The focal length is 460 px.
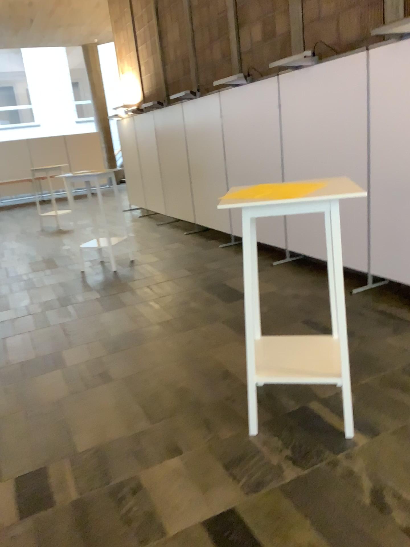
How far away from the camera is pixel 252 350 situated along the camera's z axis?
2.23m

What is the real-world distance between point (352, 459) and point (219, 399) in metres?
0.82

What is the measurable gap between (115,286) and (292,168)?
7.25 ft

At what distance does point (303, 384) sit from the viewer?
257cm

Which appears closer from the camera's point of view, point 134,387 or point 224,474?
point 224,474

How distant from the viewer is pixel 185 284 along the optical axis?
4719 millimetres

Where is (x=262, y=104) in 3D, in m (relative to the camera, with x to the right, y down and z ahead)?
(0.61, -1.78, 4.88)

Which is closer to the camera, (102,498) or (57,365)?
(102,498)

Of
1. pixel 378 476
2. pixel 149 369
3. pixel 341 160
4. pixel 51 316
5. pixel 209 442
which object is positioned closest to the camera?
pixel 378 476

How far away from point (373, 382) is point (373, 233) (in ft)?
5.44

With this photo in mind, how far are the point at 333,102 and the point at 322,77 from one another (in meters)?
0.27

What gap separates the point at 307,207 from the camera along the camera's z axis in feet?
6.31

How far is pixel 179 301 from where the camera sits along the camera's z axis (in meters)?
4.27

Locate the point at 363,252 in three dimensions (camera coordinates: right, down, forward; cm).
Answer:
(140, -18, 408)

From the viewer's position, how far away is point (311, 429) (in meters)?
2.29

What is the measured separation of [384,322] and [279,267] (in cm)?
170

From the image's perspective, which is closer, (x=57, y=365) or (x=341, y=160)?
(x=57, y=365)

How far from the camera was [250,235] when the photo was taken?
2.44 m

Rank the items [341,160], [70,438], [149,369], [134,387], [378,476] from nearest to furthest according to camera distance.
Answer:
1. [378,476]
2. [70,438]
3. [134,387]
4. [149,369]
5. [341,160]

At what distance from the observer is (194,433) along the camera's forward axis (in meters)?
2.36

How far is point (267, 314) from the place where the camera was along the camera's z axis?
3768 millimetres

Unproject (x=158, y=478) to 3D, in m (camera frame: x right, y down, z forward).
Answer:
(-0.22, 0.94, 2.07)

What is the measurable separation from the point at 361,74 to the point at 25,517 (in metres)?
3.64
